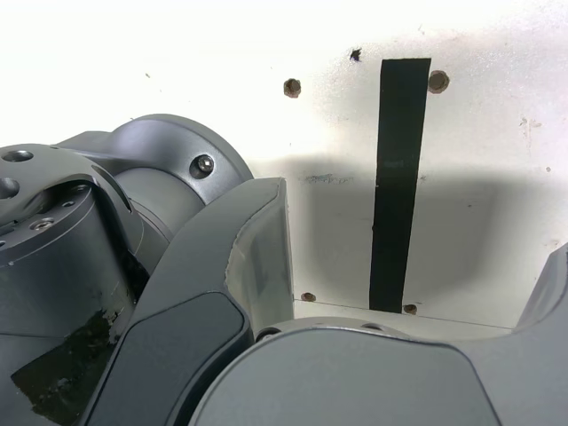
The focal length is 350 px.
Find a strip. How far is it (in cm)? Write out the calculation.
Pixel: (398, 178)
Endpoints: (376, 181), (416, 186)
Size in the image = sqrt((416 - 376)^2 + (186 - 181)^2) = 40 px
Actual size ≈ 2.0 cm
Distance = focal length * actual size / size in the image = 350 * 2.0 / 40 = 17.5 cm
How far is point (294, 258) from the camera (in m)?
0.219
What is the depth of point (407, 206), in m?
0.181
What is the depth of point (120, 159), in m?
0.179
